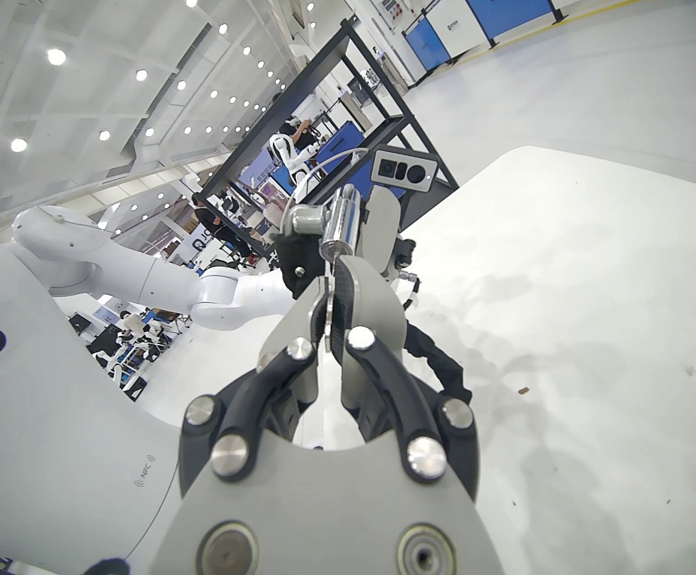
The spot at pixel (481, 73) appears at a camera distance of 3.51 m.
From the viewpoint of this photo, the spot at pixel (249, 60) is 5.60 m away.
Looking at the spot at pixel (281, 74) and the spot at pixel (258, 19), the camera sits closer to the spot at pixel (258, 19).
As the crow flies, the spot at pixel (481, 73) to the spot at pixel (58, 195) is 6.90 m.
When the spot at pixel (58, 195) and the spot at pixel (487, 247) are compared by distance to the camera, the closer is the spot at pixel (487, 247).
